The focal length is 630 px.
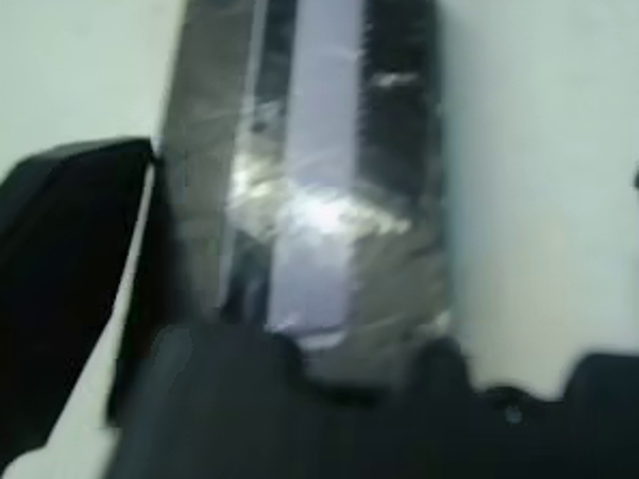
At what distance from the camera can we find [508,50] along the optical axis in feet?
0.492

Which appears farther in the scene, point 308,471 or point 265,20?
point 265,20

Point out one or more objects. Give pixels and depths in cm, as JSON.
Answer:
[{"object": "lid", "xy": [306, 138], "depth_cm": 11.4}]

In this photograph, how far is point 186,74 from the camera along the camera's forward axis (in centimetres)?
12.5

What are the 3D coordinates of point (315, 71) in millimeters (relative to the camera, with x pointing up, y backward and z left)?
(32, -119, 1)

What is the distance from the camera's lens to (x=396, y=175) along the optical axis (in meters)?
0.108

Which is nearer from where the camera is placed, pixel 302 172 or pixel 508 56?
pixel 302 172

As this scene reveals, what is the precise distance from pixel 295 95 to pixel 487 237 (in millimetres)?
50

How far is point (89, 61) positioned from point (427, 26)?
3.53 inches

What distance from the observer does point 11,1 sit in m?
0.177

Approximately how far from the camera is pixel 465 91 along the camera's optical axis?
14.7cm

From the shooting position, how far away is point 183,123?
0.121 meters

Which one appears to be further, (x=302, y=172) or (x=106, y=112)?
(x=106, y=112)

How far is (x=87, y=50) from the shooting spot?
166mm

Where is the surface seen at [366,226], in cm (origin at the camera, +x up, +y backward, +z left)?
(0.2, -10.5, -0.8)

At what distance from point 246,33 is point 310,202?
4.1cm

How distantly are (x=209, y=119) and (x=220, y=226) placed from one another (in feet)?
0.078

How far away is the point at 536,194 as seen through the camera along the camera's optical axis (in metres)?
0.134
